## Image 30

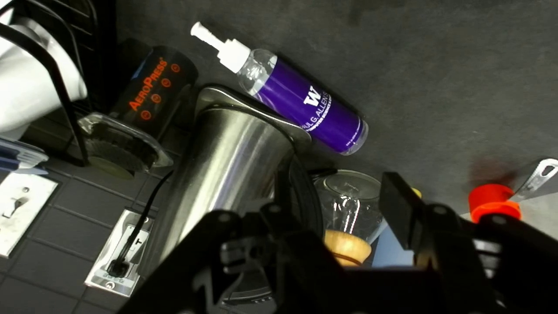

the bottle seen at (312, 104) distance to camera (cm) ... 31.8
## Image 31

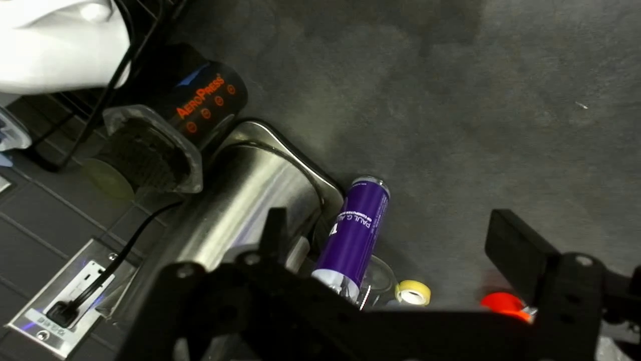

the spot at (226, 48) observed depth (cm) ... 38.0
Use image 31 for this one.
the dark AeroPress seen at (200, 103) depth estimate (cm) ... 35.2
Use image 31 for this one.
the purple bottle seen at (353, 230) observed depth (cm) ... 36.3
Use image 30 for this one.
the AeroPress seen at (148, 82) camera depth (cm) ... 35.4
